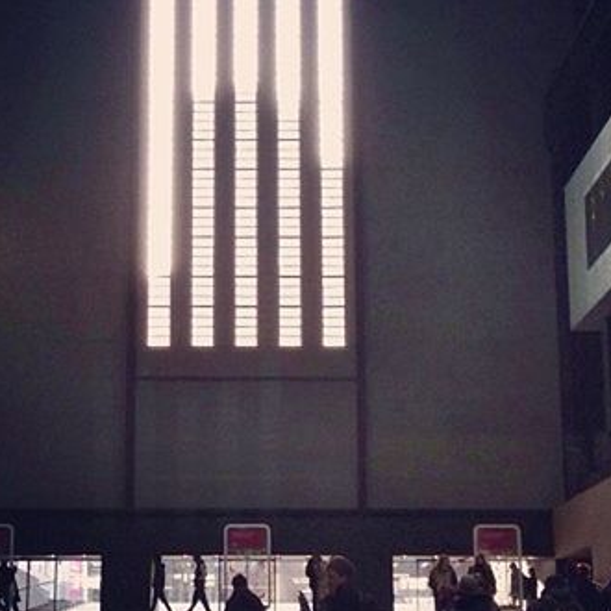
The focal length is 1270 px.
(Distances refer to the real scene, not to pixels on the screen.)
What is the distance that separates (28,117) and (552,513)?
1855 cm

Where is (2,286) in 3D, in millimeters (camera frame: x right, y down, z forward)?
(-8514, -554, 35491)

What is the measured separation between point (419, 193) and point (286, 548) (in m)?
10.7

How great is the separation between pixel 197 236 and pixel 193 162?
2.17m

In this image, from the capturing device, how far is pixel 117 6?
37239mm

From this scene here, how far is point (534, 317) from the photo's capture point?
36.1m

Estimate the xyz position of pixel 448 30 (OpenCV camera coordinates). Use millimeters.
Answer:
(4142, -7958, 37837)

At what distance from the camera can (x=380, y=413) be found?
35.5 meters

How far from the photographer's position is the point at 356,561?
35135mm

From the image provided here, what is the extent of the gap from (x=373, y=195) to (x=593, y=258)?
281 inches

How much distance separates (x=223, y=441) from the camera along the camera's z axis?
35.3 meters

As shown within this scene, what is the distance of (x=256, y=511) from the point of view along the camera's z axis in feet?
115

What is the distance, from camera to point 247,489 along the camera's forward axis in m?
35.2

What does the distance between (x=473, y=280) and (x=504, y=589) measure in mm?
9648

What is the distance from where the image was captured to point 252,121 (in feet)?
120

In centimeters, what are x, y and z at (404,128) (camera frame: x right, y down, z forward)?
(282, -505, 3714)

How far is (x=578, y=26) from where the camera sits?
116 ft

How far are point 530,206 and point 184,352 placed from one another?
35.0ft
